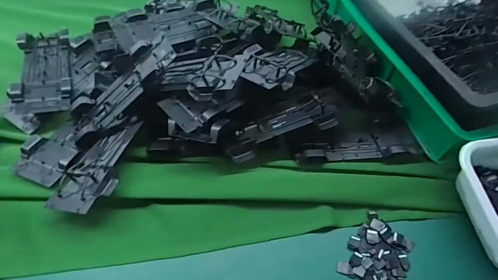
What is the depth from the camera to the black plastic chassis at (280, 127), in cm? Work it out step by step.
Edges: (225, 150), (335, 107)
Real size across the line of sight ≈ 17.2 cm
Size in the image = √((335 - 225)² + (150 - 107)²) = 118 px
Focal length ≈ 310 px
Distance from the camera = focal length × real size / size in the image = 310 × 17.2 / 118 = 45.2 cm
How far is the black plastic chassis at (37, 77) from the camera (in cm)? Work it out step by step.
Edges: (40, 33), (39, 113)
Real size across the line of sight ≈ 13.2 cm
Size in the image = √((40 - 39)² + (113 - 33)²) = 80 px
Distance from the camera = focal length × real size / size in the image = 310 × 13.2 / 80 = 51.1 cm
